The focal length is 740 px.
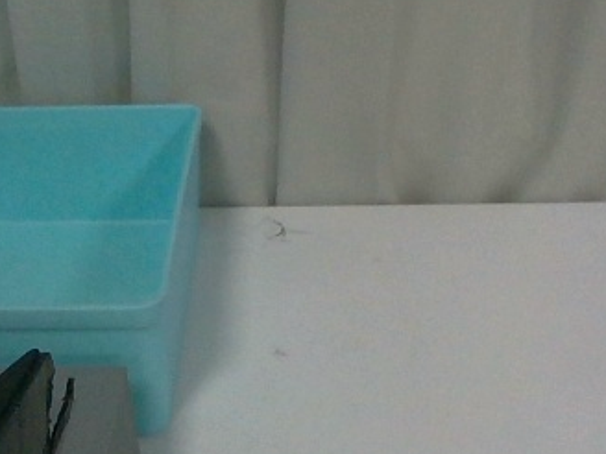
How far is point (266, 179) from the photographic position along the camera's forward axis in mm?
615

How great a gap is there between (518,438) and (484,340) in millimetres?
80

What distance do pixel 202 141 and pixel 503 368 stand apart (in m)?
0.282

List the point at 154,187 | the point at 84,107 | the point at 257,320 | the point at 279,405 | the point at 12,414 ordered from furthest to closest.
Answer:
the point at 154,187
the point at 84,107
the point at 257,320
the point at 279,405
the point at 12,414

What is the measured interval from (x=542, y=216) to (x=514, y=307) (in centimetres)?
12.7

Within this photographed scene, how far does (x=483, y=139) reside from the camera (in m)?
0.606

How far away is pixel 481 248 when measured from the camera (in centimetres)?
58.3

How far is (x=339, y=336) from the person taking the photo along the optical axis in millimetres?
495

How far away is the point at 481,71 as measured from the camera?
56.7 centimetres

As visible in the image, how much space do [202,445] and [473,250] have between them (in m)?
0.271

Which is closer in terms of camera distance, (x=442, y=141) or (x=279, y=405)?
(x=279, y=405)

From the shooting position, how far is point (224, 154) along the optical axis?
59.5cm

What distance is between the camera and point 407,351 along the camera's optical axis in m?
0.486

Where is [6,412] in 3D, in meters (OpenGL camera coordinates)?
(-0.034, -0.021, -0.083)

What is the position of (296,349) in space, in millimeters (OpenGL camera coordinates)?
(-5, -79, -484)

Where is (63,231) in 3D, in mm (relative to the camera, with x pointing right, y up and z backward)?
(-193, -4, -584)

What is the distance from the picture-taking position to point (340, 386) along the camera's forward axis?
459 millimetres

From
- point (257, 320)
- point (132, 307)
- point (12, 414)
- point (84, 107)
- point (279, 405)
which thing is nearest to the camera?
point (12, 414)

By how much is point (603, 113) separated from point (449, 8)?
0.156 meters

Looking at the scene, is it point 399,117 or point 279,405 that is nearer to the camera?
point 279,405

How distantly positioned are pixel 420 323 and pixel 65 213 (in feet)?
0.970

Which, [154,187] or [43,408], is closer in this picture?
[43,408]

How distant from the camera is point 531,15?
0.540 meters
